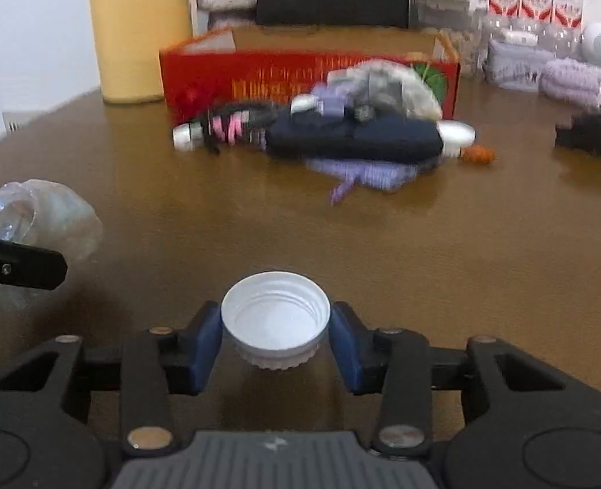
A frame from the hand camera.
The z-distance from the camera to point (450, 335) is 19 cm.
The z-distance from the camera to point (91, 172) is 34 cm.
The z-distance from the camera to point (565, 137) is 38 cm.
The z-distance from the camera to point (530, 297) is 21 cm.
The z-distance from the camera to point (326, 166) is 33 cm.
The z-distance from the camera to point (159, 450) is 5 cm.
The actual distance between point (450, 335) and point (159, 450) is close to 17 cm.
